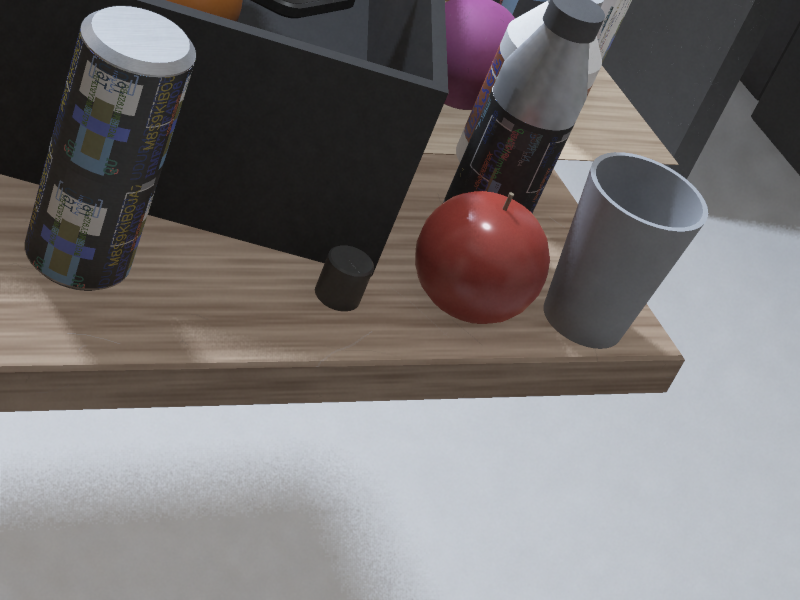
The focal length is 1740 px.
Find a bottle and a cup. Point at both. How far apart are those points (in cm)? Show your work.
Bottle: at (532, 107), depth ≈ 92.0 cm
Cup: at (620, 246), depth ≈ 90.1 cm
Difference across the image ≈ 8.6 cm
Depth difference = 92.0 - 90.1 = 1.9 cm
Distance = sqrt(difference across the image^2 + depth difference^2) = sqrt(8.6^2 + 1.9^2) = 8.8 cm
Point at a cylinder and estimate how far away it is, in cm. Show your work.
Location: (344, 278)
Edges: (332, 308), (356, 248)
Size in the image = sqrt((356 - 332)^2 + (308 - 248)^2) = 65 px
Physical size ≈ 3.4 cm
Distance = focal length * physical size / size in the image = 1740 * 3.4 / 65 = 91.0 cm
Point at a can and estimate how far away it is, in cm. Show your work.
Location: (108, 146)
Edges: (72, 288), (146, 10)
Size in the image = sqrt((146 - 72)^2 + (288 - 10)^2) = 288 px
Physical size ≈ 13.9 cm
Distance = focal length * physical size / size in the image = 1740 * 13.9 / 288 = 84.0 cm
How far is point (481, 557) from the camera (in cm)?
196.2
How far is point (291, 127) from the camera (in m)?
0.875
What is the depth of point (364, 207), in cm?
90.4
